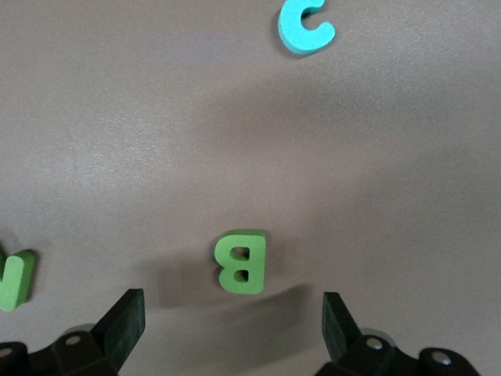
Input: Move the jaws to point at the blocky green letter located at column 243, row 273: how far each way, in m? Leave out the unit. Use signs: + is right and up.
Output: [+0.005, +0.020]
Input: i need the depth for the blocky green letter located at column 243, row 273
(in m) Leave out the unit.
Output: 0.157
